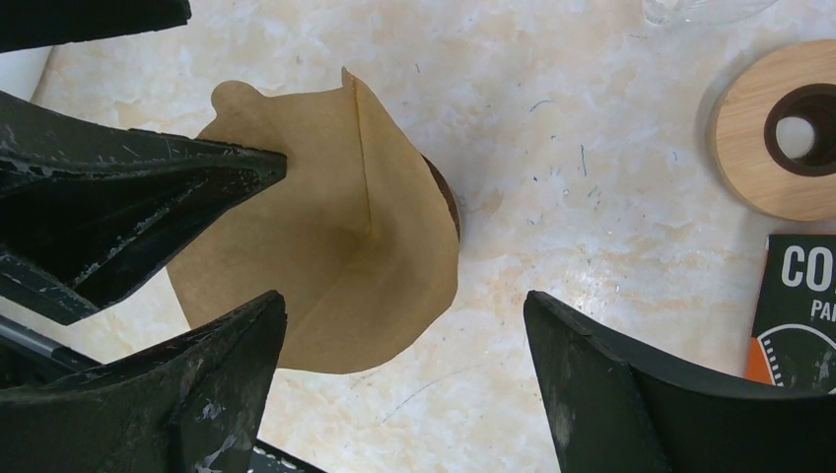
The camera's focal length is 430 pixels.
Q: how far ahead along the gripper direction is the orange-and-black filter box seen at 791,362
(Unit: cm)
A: 3.5 cm
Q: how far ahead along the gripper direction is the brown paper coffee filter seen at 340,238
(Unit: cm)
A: 4.4 cm
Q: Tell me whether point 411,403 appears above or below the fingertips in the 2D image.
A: Below
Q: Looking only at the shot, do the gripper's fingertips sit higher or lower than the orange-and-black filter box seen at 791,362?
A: Higher
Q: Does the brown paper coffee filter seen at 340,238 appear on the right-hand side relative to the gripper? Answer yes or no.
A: No
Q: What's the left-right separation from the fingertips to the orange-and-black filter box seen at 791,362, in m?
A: Right 0.246 m
